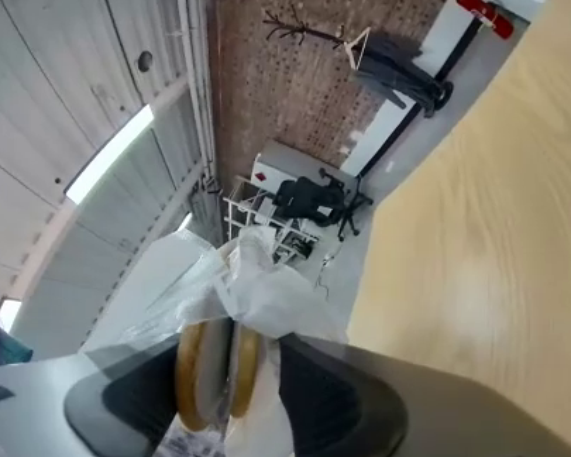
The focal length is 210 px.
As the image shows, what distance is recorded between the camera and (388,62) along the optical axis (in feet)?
5.18

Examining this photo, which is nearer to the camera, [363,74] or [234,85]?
[363,74]

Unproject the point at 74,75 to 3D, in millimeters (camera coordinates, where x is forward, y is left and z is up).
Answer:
(958, 1599, 1281)

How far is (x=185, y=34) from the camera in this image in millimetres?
1585

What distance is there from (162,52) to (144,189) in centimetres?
190.3

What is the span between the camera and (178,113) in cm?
267.5

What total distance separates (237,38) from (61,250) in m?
3.10

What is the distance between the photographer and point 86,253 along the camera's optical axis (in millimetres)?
1914

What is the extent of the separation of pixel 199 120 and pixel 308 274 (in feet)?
9.49

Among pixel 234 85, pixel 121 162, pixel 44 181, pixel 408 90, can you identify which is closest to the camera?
pixel 44 181

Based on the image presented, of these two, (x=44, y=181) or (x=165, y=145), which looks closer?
(x=44, y=181)

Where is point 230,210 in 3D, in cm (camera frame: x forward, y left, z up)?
(424.9, 111.1, 36.5)

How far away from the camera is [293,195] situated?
2.15 m

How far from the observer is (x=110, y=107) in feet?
4.92

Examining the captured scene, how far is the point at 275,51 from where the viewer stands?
198.0 cm

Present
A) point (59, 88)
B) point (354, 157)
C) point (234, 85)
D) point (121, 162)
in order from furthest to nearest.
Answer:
point (354, 157), point (234, 85), point (121, 162), point (59, 88)

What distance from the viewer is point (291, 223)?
413.5 cm

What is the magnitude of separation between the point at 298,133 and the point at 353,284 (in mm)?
2100

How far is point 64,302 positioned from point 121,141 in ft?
7.19

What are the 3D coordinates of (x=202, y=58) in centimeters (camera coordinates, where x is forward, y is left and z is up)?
(205.2, 89.6, 208.0)

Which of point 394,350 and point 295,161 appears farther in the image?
point 295,161

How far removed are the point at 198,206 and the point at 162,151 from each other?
197.7cm

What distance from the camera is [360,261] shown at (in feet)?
6.91
